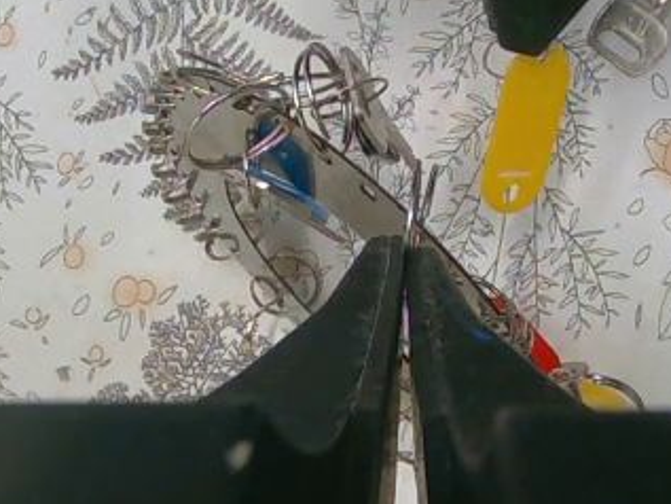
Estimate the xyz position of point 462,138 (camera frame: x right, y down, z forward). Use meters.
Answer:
(0.042, -0.038, 0.272)

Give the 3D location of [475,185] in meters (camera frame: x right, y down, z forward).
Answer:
(0.046, -0.022, 0.271)

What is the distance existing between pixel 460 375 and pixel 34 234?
0.258m

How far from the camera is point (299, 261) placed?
0.943 feet

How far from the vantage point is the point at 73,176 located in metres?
0.310

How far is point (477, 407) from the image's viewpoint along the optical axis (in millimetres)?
78

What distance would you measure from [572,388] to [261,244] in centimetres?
11.3

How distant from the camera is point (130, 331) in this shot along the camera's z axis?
1.001 feet

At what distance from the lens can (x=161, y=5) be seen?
0.980 feet

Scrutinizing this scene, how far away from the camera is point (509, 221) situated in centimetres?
26.9

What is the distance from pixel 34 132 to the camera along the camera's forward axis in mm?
313

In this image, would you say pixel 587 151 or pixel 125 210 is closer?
pixel 587 151

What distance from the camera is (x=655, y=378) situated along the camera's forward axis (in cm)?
25.8

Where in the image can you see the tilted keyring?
(236, 159)

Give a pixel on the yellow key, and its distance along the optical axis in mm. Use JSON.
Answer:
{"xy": [526, 128], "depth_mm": 217}

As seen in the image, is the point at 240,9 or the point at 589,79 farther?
the point at 240,9

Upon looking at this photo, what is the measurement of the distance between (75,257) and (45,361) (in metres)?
0.039

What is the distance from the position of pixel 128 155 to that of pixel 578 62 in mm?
161

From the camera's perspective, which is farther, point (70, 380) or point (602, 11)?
point (70, 380)
